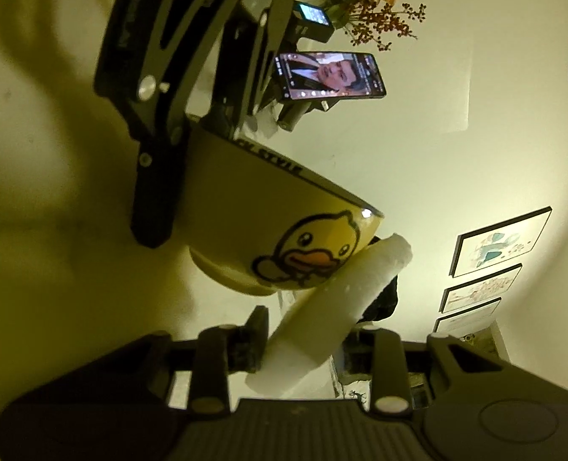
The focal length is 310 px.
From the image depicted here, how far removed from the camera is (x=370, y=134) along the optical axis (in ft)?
3.596

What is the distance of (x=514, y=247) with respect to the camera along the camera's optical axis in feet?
5.803

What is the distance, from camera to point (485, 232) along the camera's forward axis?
1.613 meters

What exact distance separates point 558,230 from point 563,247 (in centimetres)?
35.6

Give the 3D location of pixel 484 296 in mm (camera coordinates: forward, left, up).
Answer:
(2406, -1806, -586)

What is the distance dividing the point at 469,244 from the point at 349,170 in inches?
41.32

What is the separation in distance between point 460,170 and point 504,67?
529 millimetres

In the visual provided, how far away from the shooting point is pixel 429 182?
129.6cm

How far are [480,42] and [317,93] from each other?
813 millimetres

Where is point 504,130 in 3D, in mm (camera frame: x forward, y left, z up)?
(1038, -906, 426)

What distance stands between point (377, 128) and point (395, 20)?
0.459m

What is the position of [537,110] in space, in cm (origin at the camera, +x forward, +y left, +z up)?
(93.3, -104.5, 51.9)

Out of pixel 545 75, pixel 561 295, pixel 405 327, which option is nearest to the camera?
pixel 545 75

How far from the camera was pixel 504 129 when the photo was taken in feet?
3.391

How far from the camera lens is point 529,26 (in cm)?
65.6

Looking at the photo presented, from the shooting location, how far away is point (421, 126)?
3.471ft

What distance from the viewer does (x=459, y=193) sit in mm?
1355

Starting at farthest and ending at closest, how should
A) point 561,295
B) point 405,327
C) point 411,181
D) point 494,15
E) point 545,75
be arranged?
point 405,327, point 561,295, point 411,181, point 545,75, point 494,15

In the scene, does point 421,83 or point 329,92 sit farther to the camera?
point 421,83

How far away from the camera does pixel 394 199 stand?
138.3cm

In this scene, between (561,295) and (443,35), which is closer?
(443,35)

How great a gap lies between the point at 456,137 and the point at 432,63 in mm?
360

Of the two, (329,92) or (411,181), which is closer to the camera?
(329,92)
